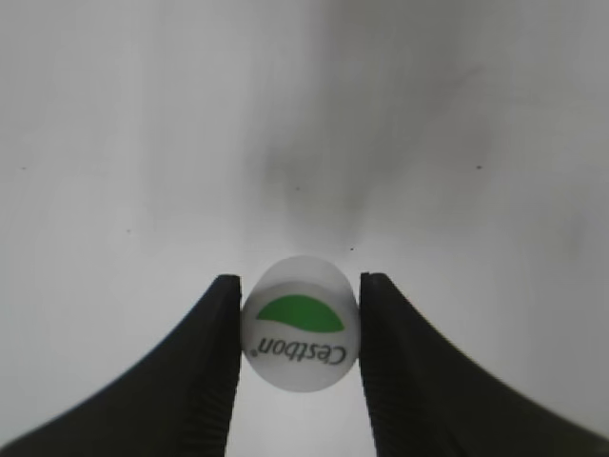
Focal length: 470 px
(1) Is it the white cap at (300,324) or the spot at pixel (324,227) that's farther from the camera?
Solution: The spot at pixel (324,227).
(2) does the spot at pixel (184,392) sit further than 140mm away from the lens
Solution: Nope.
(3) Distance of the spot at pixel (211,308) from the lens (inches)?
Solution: 3.8in.
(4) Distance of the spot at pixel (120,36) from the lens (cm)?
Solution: 14.9cm.
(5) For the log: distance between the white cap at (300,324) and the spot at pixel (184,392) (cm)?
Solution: 3.9cm.
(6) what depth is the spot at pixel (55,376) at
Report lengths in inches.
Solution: 7.1in.
